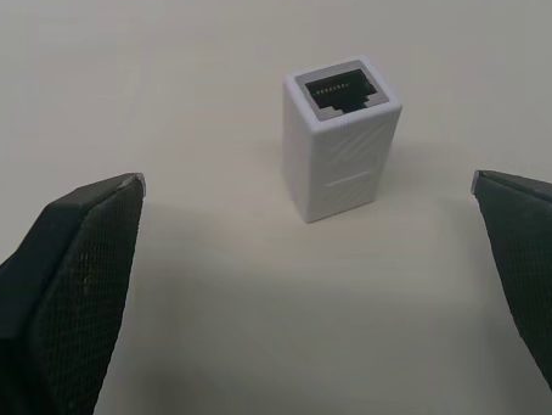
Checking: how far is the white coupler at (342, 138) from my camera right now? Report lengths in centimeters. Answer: roughly 9.7 centimeters
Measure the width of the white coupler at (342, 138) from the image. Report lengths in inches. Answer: roughly 1.1 inches
